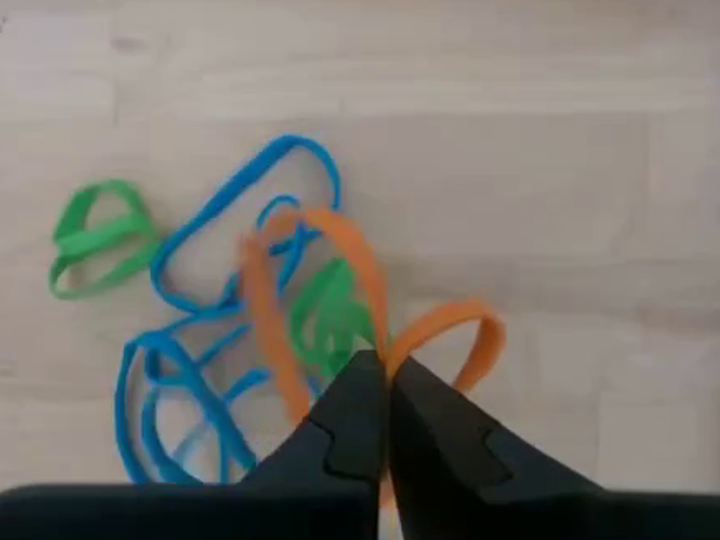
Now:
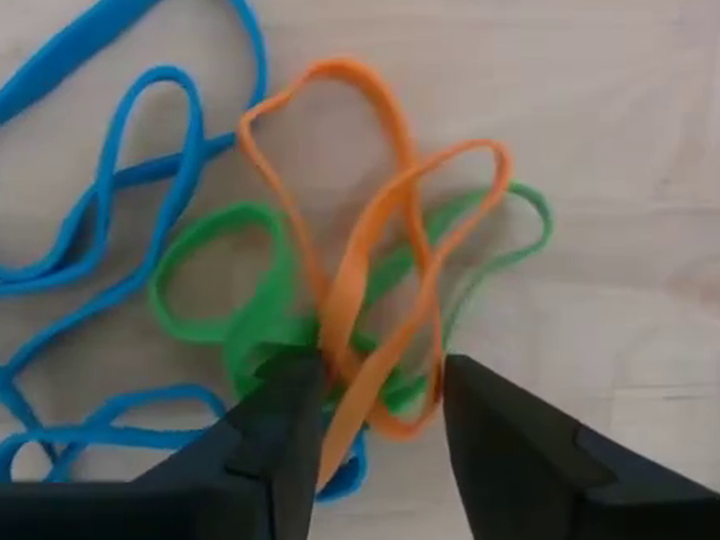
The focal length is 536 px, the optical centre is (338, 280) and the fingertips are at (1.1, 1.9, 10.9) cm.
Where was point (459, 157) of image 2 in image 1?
[463, 235]
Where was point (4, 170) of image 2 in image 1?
[200, 252]
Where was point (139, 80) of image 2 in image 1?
[269, 203]
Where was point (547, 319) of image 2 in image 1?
[540, 339]
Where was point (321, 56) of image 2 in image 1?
[373, 180]
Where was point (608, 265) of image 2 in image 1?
[583, 300]
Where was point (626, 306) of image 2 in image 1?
[601, 330]
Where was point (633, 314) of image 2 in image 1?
[607, 336]
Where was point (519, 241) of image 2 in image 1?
[515, 286]
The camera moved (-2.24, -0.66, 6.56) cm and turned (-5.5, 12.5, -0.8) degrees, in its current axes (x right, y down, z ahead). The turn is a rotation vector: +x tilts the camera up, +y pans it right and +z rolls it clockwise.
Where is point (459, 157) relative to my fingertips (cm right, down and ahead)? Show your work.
Match in image 1: (463, 235)
Lens distortion: small
Corrected for the turn = (463, 235) rotated by (5.5, -12.5, 0.8) degrees = (346, 185)
Shift in x = 346 - 459 = -113 px
Pixels from centre = 346 - 338 = 8 px
Depth = (focal length * move right - pixels from centre * move ahead) / shift = (536 * (-2.24) - 8 * 6.56) / (-113) = (-1200.64 - 52.48) / (-113) = -1253.12 / (-113) = 11.1 cm
Right of the camera = (x - centre x) * depth / focal length = (459 - 338) * 11.1 / 536 = 2.5 cm
Down from the camera = (y - centre y) * depth / focal length = (157 - 280) * 11.1 / 536 = -2.5 cm
From the fingertips = (right, down, depth) - fingertips = (2.5, -2.5, 11.1) - (1.1, 1.9, 10.9) = (1.4, -4.4, 0.2) cm
Between the fingers? no
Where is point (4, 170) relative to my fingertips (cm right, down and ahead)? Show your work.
Match in image 1: (200, 252)
Lens distortion: small
Corrected for the turn = (200, 252) rotated by (5.5, -12.5, 0.8) degrees = (64, 192)
Shift in x = 64 - 4 = 60 px
Pixels from centre = 64 - 338 = -274 px
Depth = (focal length * move right - pixels from centre * move ahead) / shift = (536 * (-2.24) - (-274) * 6.56) / 60 = (-1200.64 - (-1797.44)) / 60 = 596.8 / 60 = 9.9 cm
Right of the camera = (x - centre x) * depth / focal length = (4 - 338) * 9.9 / 536 = -6.2 cm
Down from the camera = (y - centre y) * depth / focal length = (170 - 280) * 9.9 / 536 = -2.0 cm
From the fingertips = (right, down, depth) - fingertips = (-6.2, -2.0, 9.9) - (1.1, 1.9, 10.9) = (-7.3, -3.9, -1.0) cm
Between the fingers? no
